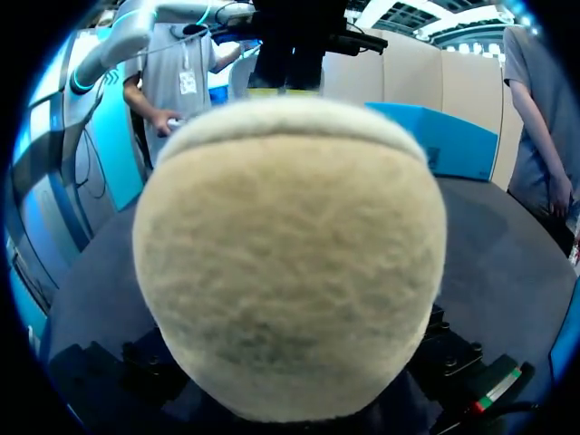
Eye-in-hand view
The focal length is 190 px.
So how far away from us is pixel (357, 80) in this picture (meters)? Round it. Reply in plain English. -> The camera is separated from pixel (357, 80) by 1.5 m.
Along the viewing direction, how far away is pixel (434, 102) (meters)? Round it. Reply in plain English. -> Pixel (434, 102) lies at roughly 1.5 m from the camera.
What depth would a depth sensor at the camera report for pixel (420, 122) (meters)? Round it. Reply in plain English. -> In this image, the depth of pixel (420, 122) is roughly 0.3 m.
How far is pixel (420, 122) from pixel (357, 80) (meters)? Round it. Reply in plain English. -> A string stretched from pixel (420, 122) to pixel (357, 80) would measure 1.7 m.
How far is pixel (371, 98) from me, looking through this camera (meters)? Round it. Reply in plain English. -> Seen from the camera, pixel (371, 98) lies at a depth of 1.6 m.
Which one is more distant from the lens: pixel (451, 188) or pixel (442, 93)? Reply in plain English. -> Between pixel (451, 188) and pixel (442, 93), the one lying at greater depth is pixel (442, 93).
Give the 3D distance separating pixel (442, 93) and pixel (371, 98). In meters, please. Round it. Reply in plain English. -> The segment joining pixel (442, 93) and pixel (371, 98) has a length of 1.0 m.
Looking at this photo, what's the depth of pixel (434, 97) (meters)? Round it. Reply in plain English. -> The distance from the camera to pixel (434, 97) comes out to 1.4 m.
